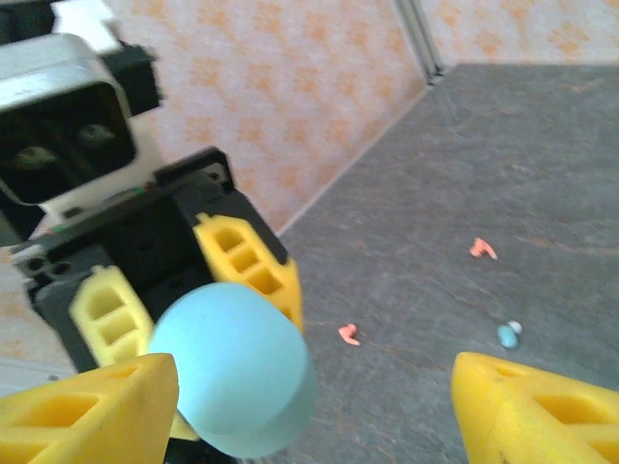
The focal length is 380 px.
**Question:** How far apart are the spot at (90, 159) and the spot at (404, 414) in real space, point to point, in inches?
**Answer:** 14.8 inches

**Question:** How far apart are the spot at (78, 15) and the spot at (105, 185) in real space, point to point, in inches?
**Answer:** 2.5 inches

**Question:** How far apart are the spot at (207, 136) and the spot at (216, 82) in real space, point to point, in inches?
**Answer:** 3.7 inches

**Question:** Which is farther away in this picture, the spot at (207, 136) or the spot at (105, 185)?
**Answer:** the spot at (207, 136)

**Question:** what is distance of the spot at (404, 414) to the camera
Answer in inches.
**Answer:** 15.1 inches

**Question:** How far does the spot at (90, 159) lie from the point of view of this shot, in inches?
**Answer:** 4.8 inches

